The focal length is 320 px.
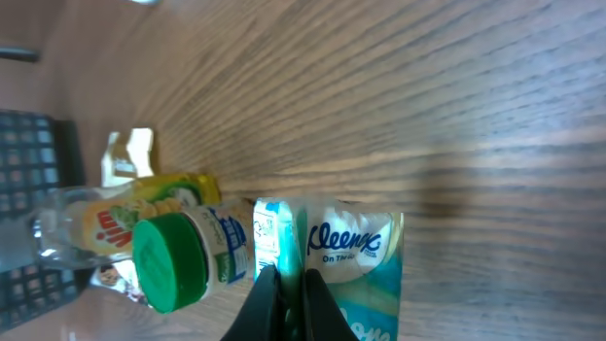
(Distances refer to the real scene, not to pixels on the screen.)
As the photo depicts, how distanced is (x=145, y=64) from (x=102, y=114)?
0.182m

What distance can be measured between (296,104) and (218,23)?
11.8 centimetres

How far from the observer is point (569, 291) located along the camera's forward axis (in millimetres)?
131

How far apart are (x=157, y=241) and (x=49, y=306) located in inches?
20.40

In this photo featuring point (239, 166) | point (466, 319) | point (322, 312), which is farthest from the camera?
point (239, 166)

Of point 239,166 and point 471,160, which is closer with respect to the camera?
point 471,160

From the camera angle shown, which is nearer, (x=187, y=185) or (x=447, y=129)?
(x=447, y=129)

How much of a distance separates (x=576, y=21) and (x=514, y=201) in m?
0.074

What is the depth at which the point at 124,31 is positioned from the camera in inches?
15.98

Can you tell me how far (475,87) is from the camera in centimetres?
14.6

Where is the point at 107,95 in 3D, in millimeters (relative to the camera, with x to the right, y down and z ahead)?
(-299, -114, 475)

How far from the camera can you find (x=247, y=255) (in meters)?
0.234

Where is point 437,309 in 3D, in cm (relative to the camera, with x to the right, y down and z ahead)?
(7.2, 7.5, 16.9)

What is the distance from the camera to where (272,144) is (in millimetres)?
241

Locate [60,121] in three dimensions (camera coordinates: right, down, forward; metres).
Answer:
(-0.463, -0.093, 0.593)

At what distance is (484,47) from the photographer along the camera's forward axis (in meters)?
0.141

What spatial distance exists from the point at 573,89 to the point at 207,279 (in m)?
0.217

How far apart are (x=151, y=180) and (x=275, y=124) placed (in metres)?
0.119

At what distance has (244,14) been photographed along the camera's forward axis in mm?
246

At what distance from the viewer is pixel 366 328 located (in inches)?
4.23

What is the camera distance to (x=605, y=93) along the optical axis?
11.7cm

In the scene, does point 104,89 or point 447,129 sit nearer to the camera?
point 447,129

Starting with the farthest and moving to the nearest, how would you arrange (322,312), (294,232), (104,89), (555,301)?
(104,89)
(555,301)
(294,232)
(322,312)
